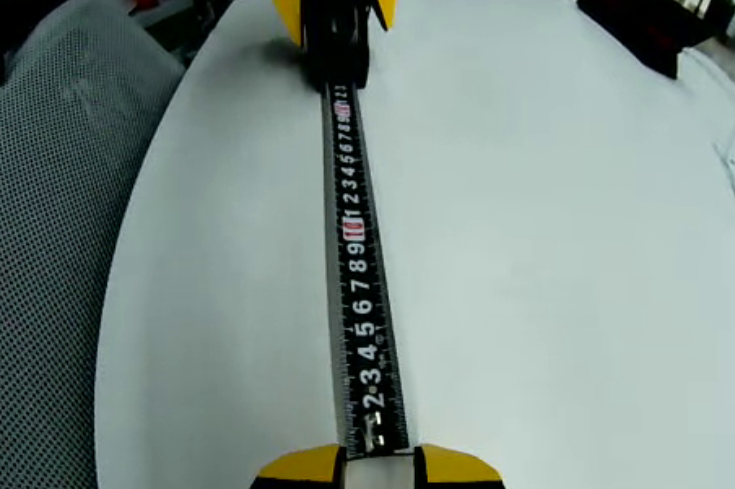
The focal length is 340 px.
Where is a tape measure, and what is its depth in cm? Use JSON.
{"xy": [366, 369], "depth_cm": 13.8}
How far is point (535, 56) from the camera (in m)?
0.254
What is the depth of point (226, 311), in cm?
15.7
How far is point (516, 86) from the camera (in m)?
0.230
